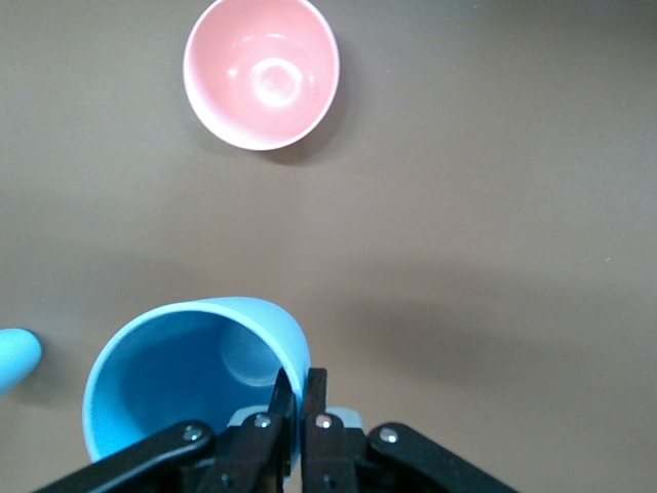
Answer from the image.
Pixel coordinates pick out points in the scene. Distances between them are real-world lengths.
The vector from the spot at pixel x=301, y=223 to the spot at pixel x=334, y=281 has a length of 7.0 cm.
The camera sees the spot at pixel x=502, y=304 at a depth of 40.9 cm.
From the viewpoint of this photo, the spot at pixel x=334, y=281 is 41.8 cm away.
